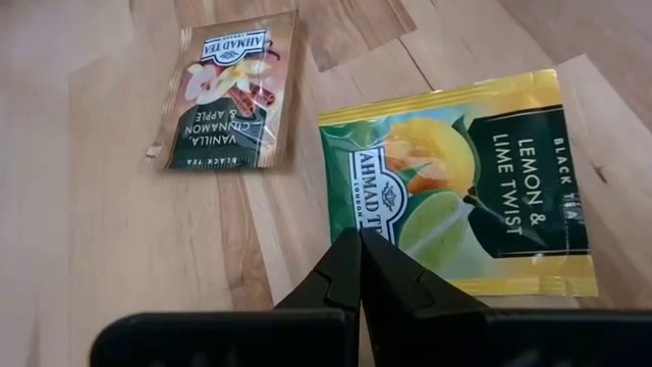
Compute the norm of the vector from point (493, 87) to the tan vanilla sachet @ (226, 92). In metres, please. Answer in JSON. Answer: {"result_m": 0.093}
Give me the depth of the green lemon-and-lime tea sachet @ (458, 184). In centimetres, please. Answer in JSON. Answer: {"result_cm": 9.3}
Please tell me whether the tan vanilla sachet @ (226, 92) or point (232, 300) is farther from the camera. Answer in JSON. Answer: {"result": "tan vanilla sachet @ (226, 92)"}
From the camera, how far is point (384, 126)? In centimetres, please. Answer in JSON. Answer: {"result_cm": 10.3}
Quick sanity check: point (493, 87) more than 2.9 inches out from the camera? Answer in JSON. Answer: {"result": true}
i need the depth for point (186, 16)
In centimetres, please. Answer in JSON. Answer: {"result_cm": 14.4}
